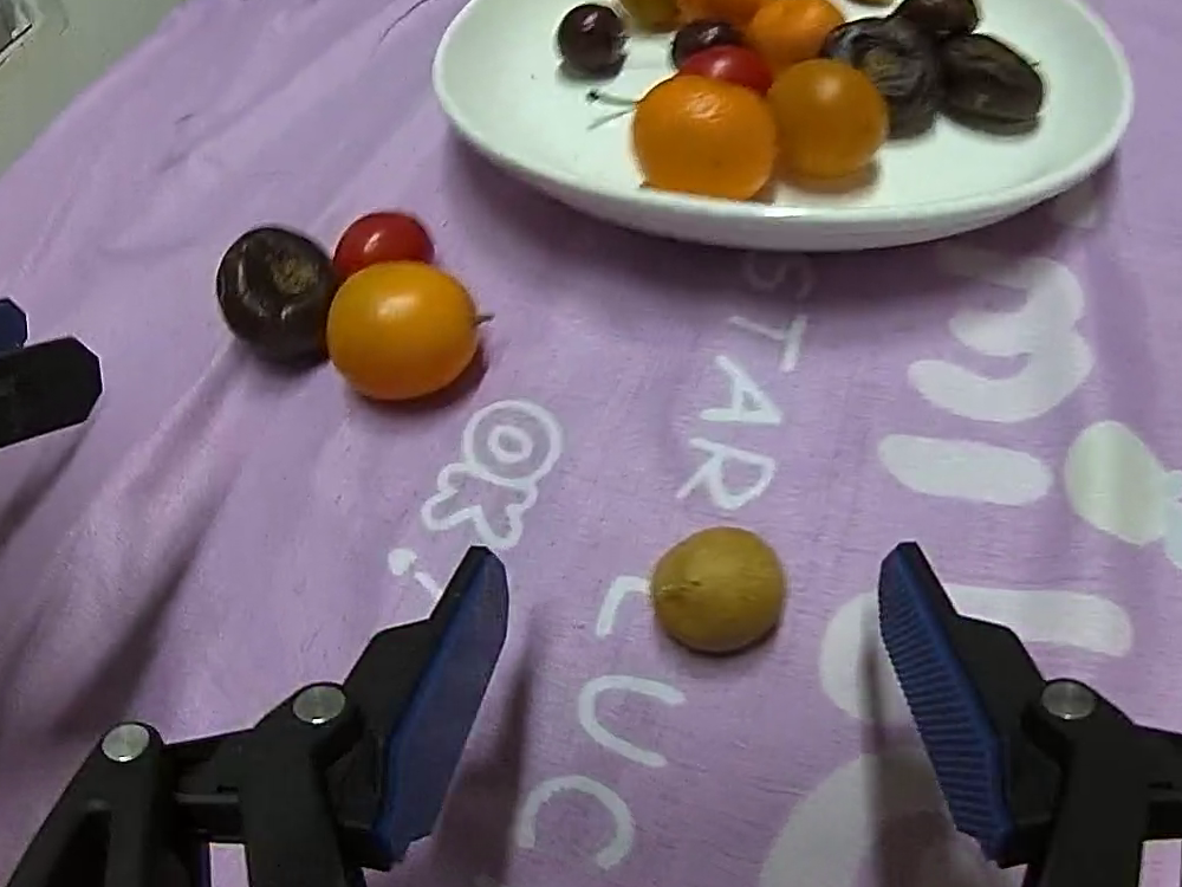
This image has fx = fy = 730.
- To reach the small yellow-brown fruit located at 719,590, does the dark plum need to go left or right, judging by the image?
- right
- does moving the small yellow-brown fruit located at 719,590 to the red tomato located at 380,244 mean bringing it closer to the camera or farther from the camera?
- farther
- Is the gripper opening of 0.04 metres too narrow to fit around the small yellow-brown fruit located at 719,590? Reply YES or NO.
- NO
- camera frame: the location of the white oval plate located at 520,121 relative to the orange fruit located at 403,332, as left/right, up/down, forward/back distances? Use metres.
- 0.008 metres right, 0.079 metres up and 0.077 metres forward
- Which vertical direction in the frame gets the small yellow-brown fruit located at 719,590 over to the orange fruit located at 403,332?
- up
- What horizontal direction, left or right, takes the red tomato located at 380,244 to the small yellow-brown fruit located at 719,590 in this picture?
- right
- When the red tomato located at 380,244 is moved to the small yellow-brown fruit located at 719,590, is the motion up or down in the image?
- down
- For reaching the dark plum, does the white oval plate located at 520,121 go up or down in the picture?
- down
